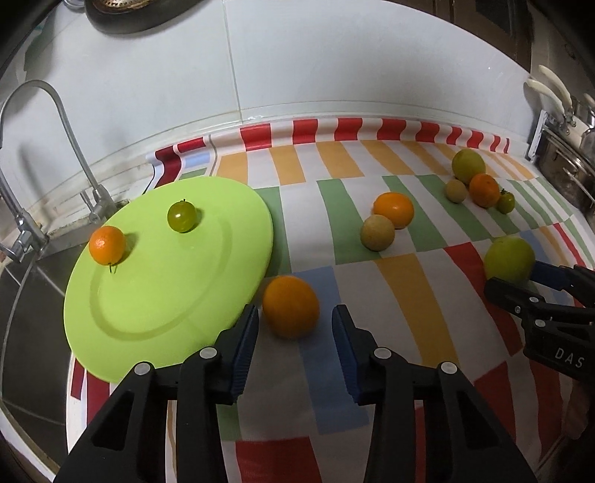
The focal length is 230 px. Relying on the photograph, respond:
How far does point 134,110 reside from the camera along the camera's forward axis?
0.231m

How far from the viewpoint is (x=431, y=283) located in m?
0.146

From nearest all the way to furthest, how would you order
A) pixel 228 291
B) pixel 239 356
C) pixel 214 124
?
pixel 239 356 → pixel 228 291 → pixel 214 124

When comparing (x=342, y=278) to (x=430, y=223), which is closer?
(x=342, y=278)

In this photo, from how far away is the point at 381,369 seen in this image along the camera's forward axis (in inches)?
2.73

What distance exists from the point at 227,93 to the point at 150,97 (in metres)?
0.120

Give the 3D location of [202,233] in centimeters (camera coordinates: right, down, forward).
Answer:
(-8.2, -1.7, 19.1)

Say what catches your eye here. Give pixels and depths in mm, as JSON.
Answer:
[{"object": "small green fruit", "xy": [181, 216], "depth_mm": 182}, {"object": "striped cloth", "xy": [409, 297], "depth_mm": 141}, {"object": "orange", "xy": [291, 307], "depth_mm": 118}, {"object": "green plate", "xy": [160, 327], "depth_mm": 130}]

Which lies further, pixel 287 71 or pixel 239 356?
pixel 287 71

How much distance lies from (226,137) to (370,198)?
212 millimetres

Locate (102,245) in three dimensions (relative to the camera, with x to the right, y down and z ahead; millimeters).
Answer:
(-174, -7, 152)

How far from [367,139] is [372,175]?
0.115 metres

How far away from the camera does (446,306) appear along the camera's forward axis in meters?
0.133

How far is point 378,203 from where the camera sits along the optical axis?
17.8 cm

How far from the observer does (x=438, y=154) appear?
0.943 feet

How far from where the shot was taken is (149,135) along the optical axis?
0.887 ft

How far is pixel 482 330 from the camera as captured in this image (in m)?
0.115

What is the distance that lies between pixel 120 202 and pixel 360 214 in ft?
1.116
